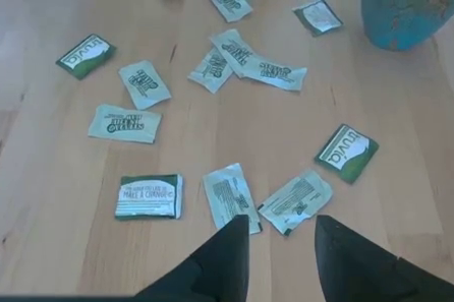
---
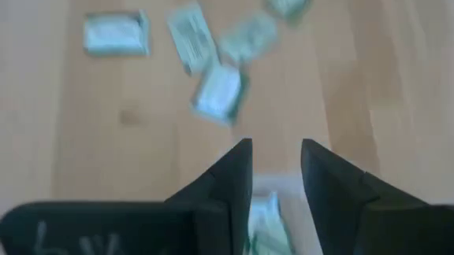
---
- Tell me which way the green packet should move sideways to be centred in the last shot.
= right
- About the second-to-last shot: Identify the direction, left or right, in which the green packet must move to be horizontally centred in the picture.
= left
